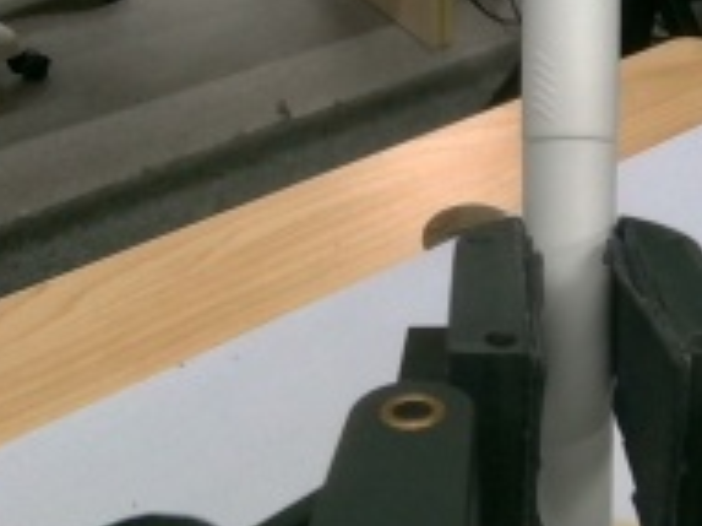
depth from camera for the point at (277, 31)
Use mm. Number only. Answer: 1762
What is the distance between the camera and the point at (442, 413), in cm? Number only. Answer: 7.1
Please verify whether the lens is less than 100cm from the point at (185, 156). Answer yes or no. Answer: No
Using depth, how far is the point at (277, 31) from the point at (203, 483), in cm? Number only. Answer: 159.2
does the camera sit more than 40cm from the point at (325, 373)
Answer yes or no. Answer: No
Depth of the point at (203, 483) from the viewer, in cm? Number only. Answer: 28.3
